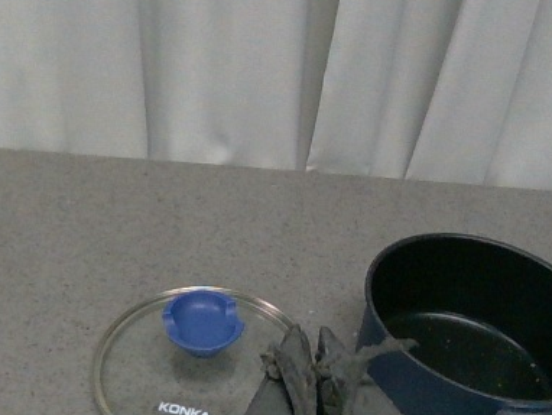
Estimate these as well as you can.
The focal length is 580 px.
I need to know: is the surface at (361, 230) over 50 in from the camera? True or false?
False.
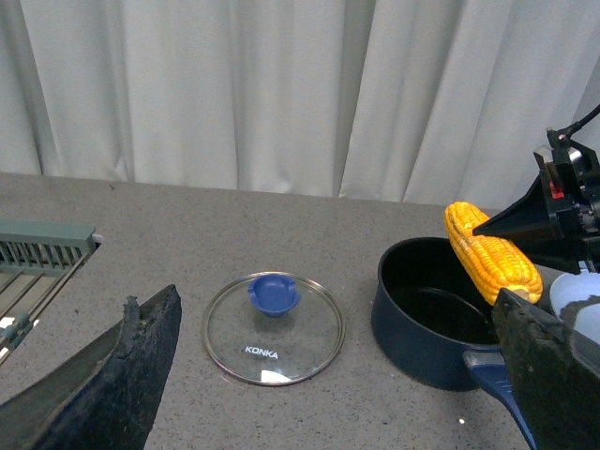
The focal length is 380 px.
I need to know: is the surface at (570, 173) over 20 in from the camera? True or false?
False.
